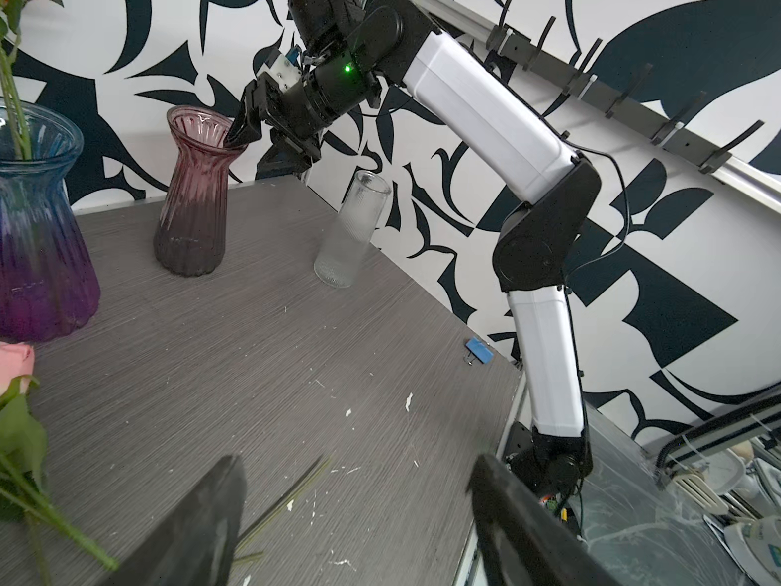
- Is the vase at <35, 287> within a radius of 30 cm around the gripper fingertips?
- No.
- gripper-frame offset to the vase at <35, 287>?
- 33.1 cm left, then 7.0 cm down, then 25.4 cm forward.
